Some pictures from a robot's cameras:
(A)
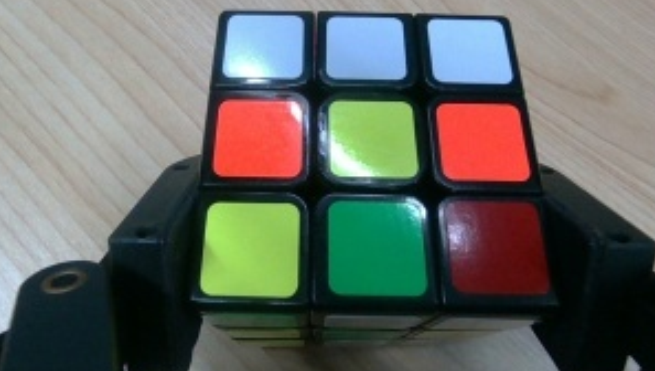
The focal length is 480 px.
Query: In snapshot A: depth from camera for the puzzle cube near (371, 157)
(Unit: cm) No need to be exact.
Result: 8cm
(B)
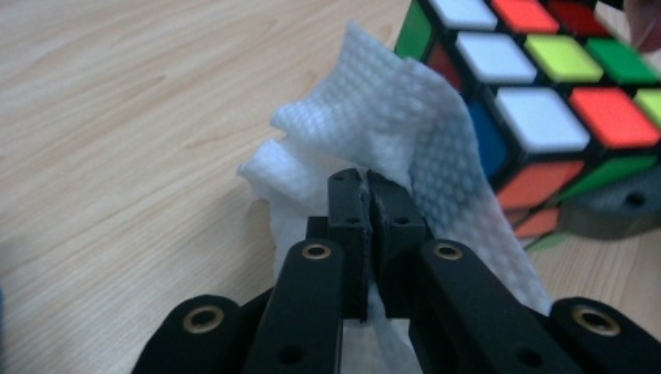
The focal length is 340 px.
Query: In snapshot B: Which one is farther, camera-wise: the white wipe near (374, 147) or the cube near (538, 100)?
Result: The white wipe
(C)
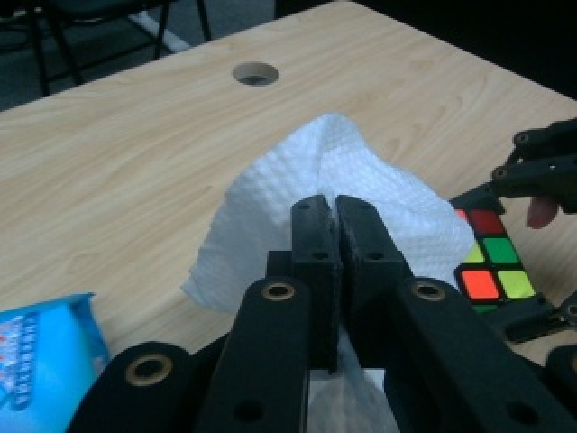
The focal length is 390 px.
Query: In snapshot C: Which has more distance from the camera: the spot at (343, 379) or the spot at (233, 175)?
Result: The spot at (233, 175)
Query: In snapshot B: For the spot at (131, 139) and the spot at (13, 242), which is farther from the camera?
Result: The spot at (131, 139)
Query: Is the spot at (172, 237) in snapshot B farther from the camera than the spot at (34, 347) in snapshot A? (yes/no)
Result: Yes
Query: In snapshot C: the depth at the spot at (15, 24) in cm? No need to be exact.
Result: 162cm
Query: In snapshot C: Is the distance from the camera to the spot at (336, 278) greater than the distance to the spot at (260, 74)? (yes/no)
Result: No
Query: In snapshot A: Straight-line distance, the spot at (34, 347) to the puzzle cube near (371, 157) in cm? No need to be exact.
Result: 5cm
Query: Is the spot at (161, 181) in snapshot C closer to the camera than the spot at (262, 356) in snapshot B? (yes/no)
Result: No
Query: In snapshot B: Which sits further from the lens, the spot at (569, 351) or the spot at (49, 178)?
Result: The spot at (49, 178)
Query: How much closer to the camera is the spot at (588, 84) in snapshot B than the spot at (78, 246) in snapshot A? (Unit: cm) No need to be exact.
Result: 6cm
